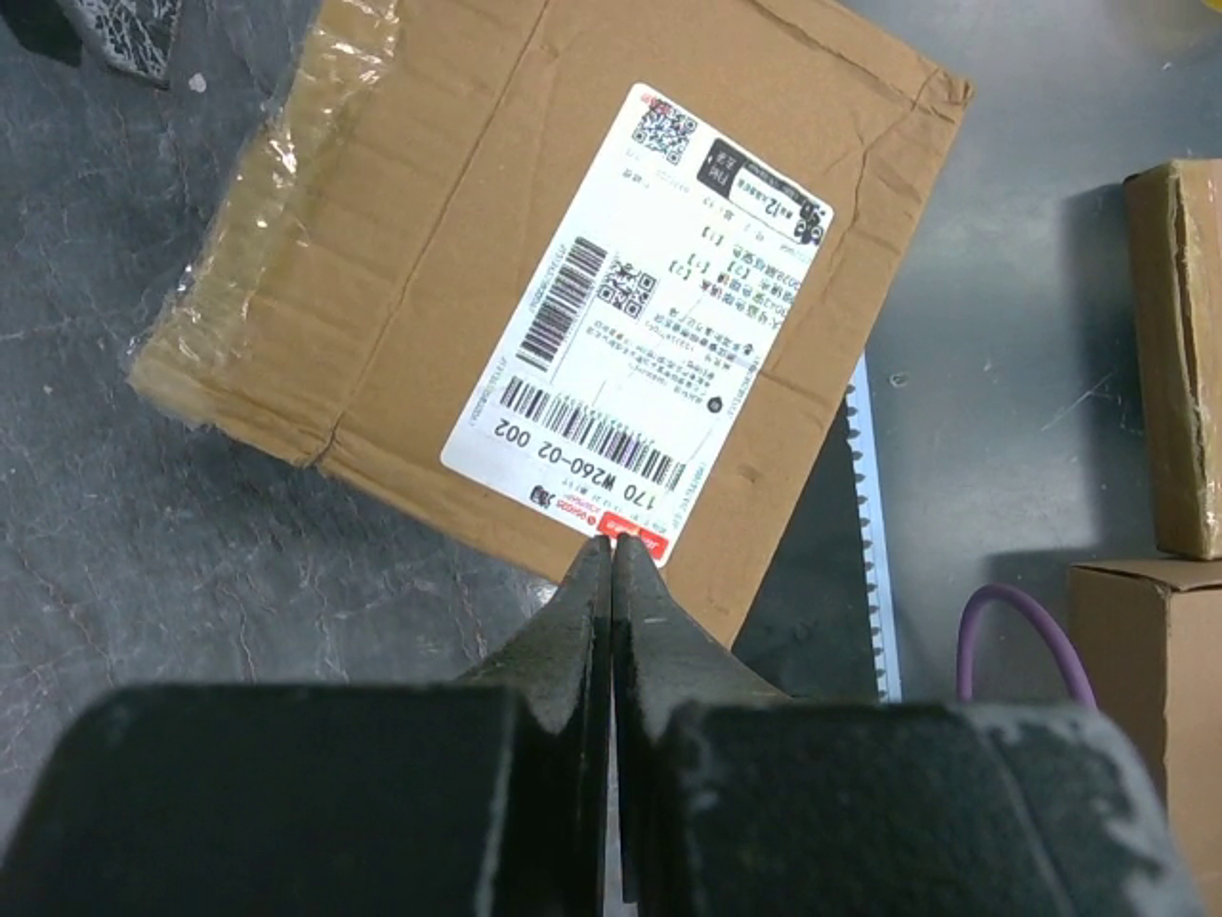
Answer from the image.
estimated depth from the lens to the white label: 9 in.
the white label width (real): 3 in.
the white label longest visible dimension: 5 in.
